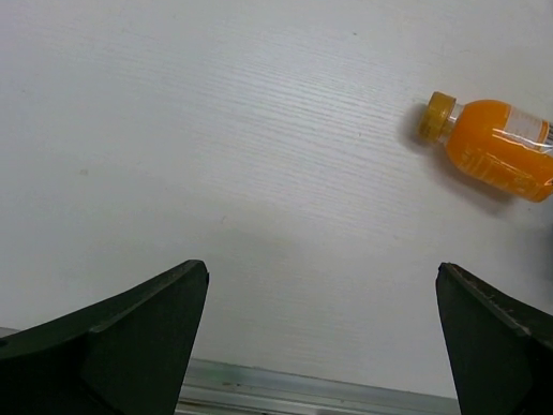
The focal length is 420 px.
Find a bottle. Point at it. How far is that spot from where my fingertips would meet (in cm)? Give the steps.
Where the fingertips would meet: pixel (319, 271), depth ~ 14.9 cm
Bottle: pixel (501, 145), depth ~ 32.2 cm
Ahead = object depth - fingertip depth = 32.2 - 14.9 = 17.3 cm
Right of the fingertips ~ 13.3 cm
Down from the fingertips ~ -7.7 cm
Straight-line distance = sqrt(ahead**2 + right**2 + down**2) = sqrt(17.3**2 + 13.3**2 + (-7.7)**2) = 23.1 cm
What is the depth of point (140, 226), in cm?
33.0
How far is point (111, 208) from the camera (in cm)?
32.5
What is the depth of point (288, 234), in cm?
35.1
